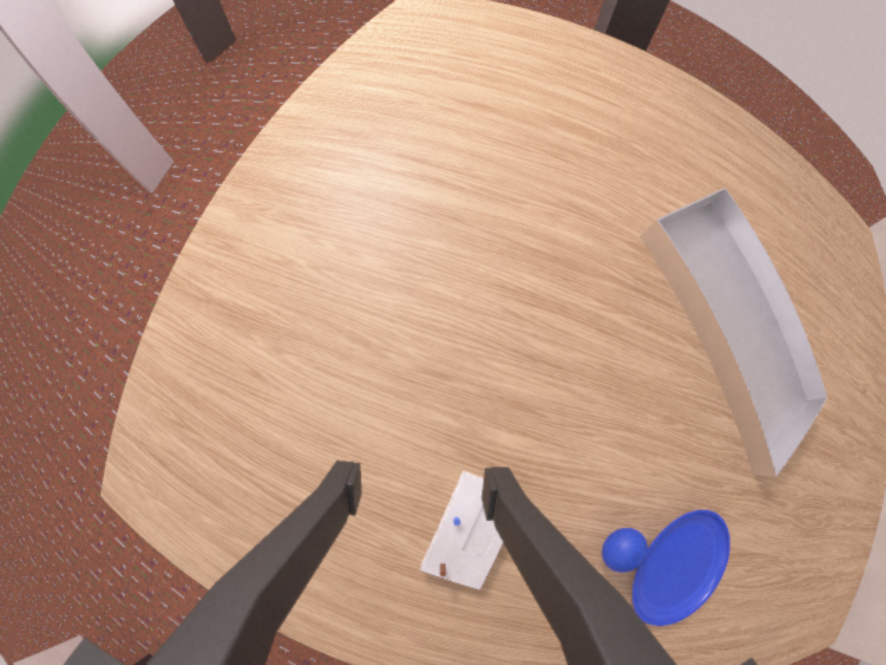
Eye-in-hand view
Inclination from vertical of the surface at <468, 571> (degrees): 90 degrees
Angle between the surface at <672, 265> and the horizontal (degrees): 90 degrees
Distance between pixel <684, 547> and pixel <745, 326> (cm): 27 centimeters
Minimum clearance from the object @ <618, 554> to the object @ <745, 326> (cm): 17 centimeters
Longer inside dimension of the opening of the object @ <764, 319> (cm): 31 centimeters
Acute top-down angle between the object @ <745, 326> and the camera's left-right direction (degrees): 63 degrees
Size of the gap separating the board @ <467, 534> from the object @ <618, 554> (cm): 9 centimeters
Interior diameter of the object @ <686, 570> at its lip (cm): 13 centimeters
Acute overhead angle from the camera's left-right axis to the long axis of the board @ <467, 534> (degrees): 68 degrees
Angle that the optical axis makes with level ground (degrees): 76 degrees
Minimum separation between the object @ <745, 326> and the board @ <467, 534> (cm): 25 centimeters
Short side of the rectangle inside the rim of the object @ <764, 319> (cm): 16 centimeters
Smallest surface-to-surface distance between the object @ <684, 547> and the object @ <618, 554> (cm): 1 centimeter
